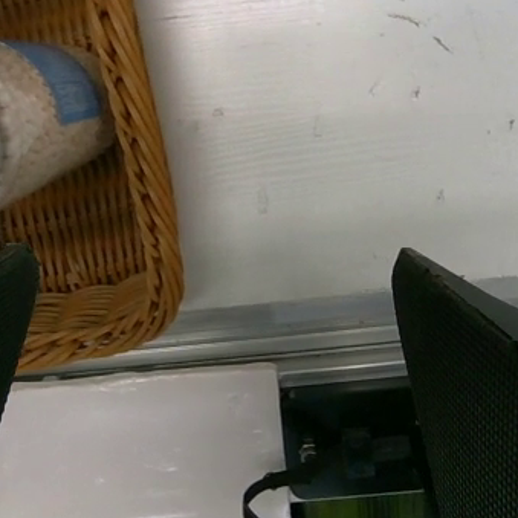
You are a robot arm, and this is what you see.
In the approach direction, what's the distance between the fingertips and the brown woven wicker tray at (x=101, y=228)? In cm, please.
10.3 centimetres in the pointing direction.
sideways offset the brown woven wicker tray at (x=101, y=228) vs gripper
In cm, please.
From here, 6.6 centimetres left.
